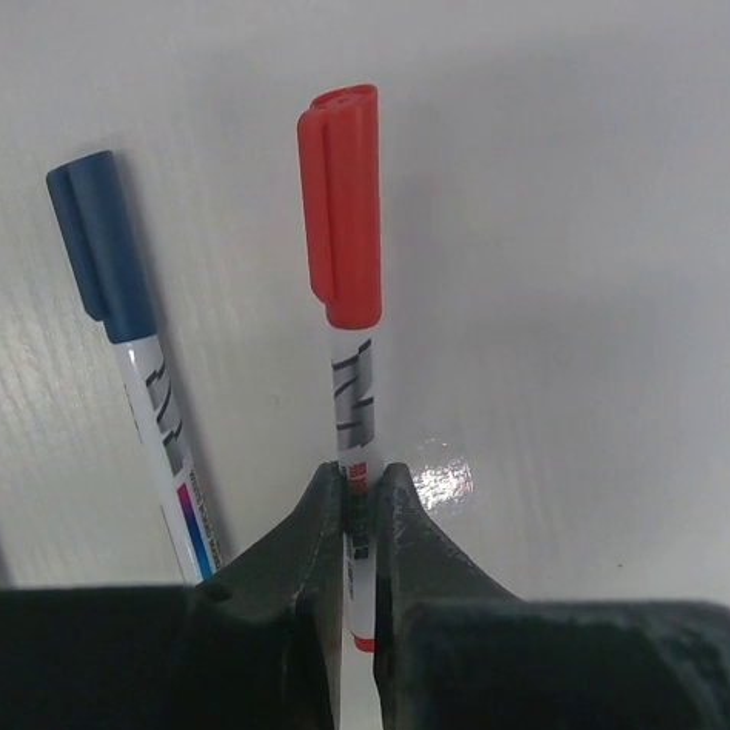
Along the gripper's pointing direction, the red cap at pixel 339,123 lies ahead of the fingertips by 0.013 metres.
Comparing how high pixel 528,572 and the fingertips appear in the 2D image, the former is lower.
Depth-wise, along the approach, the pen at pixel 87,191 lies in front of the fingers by 0.032 metres.
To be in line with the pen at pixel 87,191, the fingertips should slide 0.058 metres left.
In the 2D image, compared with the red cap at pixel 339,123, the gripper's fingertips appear lower.
